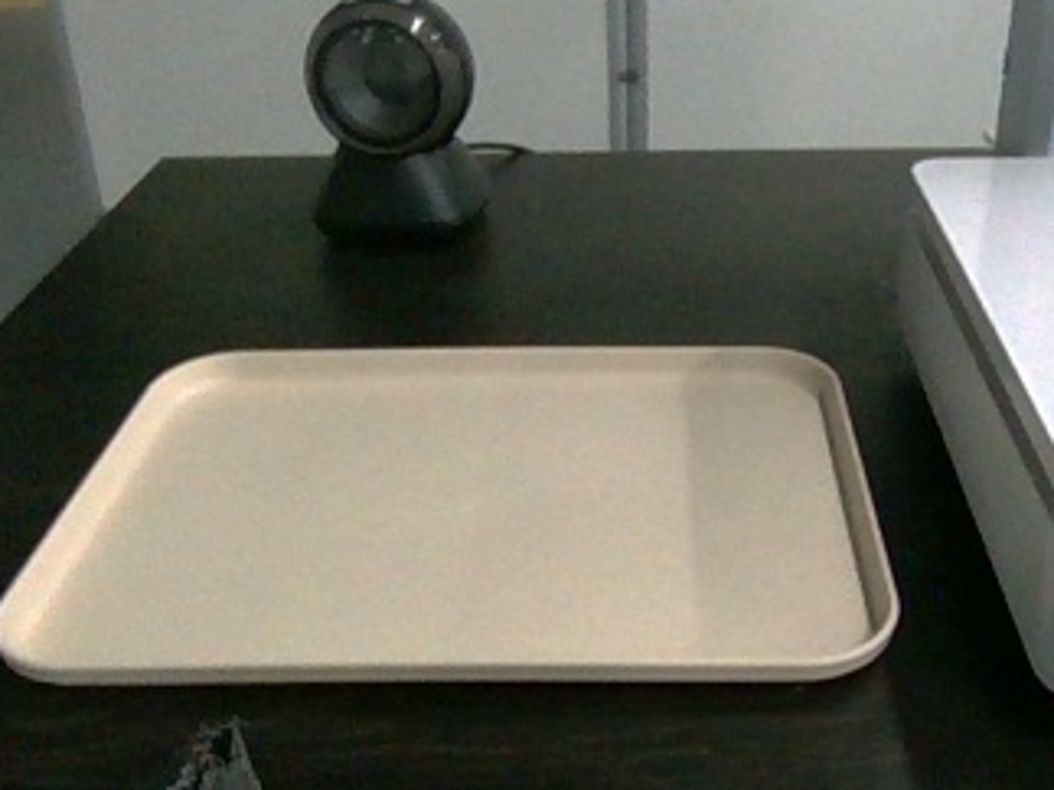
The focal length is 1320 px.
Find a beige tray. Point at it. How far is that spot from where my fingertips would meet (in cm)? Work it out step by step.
Where the fingertips would meet: at (774, 748), depth ≈ 10.0 cm
Beige tray: at (298, 517), depth ≈ 50.7 cm
Ahead = object depth − fingertip depth = 50.7 − 10.0 = 40.7 cm
Right of the fingertips ≈ -14.7 cm
Down from the fingertips ≈ 0.3 cm
Total distance = √(ahead² + right² + down²) = √(40.7² + (-14.7)² + 0.3²) = 43.3 cm
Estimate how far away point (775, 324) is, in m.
0.648
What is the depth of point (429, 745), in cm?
40.4
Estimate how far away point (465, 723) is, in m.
0.412
